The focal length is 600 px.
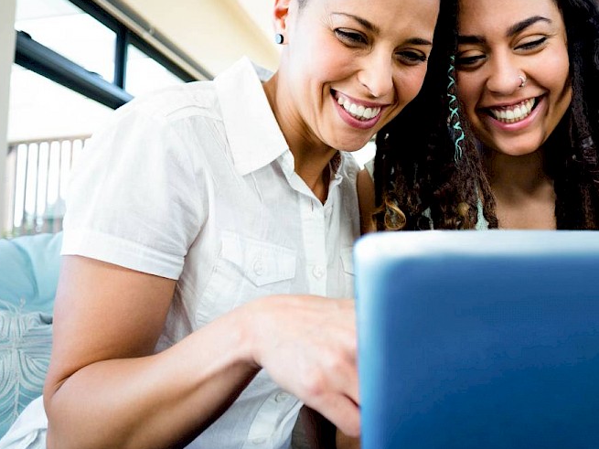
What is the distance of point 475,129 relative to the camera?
4.22 ft

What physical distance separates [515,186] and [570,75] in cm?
30

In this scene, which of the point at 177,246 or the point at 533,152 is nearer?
the point at 177,246

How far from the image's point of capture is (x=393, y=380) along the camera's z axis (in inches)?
13.7

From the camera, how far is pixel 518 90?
1.19 metres

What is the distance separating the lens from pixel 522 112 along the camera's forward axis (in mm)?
1226

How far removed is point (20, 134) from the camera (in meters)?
3.75

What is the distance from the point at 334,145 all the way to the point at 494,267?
683 millimetres

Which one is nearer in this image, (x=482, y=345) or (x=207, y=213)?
(x=482, y=345)

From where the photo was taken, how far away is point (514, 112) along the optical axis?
122 cm

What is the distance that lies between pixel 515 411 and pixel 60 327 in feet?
1.82

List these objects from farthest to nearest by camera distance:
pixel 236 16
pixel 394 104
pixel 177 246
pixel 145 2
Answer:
pixel 236 16
pixel 145 2
pixel 394 104
pixel 177 246

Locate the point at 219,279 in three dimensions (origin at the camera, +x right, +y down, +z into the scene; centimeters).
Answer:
(-11, 7, 87)

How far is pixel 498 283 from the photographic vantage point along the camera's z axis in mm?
323

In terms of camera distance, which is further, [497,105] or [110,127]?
[497,105]

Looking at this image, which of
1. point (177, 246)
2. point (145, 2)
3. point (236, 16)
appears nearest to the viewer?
point (177, 246)

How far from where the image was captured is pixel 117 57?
4392mm

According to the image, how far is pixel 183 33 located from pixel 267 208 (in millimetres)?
4611

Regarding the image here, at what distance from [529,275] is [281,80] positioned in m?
0.78

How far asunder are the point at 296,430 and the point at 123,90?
3.82 metres

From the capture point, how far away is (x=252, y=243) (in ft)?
2.91

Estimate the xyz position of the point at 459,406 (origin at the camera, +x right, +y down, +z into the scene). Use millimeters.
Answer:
(97, 110, 363)

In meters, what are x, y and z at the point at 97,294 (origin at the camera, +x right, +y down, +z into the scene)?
(-0.23, 0.08, 0.74)
